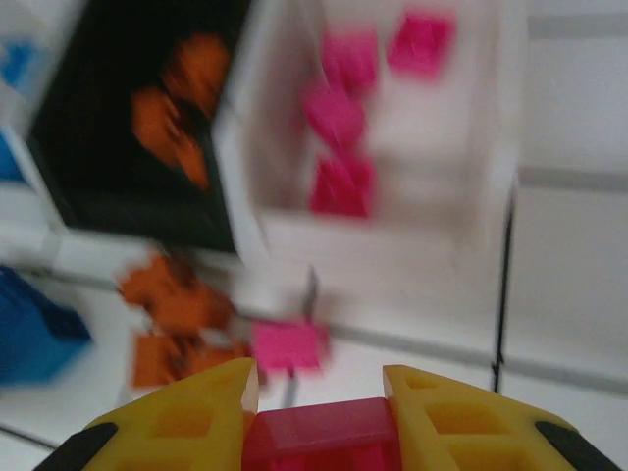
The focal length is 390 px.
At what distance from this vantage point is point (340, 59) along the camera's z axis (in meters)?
0.22

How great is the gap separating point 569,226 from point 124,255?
267 mm

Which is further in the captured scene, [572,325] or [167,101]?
[167,101]

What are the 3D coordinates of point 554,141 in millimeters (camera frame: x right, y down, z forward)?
(132, -54, 211)

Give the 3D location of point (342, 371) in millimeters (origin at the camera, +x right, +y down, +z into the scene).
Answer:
(15, 69, 204)

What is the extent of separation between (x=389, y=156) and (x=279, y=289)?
0.10 metres

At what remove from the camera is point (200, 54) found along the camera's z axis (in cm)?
21.8

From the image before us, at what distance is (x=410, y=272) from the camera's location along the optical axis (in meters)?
0.18

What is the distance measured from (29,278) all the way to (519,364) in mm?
317

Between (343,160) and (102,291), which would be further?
(102,291)

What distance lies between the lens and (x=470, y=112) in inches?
8.88

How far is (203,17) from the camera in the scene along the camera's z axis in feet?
0.89

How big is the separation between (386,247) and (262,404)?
11.7cm

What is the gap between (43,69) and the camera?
0.21 metres

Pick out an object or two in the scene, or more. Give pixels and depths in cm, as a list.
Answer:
- magenta pink plastic brick (320,439): 6.5 cm
- white open-top bin (392,255): 17.6 cm

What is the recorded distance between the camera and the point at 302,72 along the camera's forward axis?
0.737 ft

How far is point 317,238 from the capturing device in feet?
0.60

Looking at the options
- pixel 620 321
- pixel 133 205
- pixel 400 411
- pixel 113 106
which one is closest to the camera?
pixel 400 411
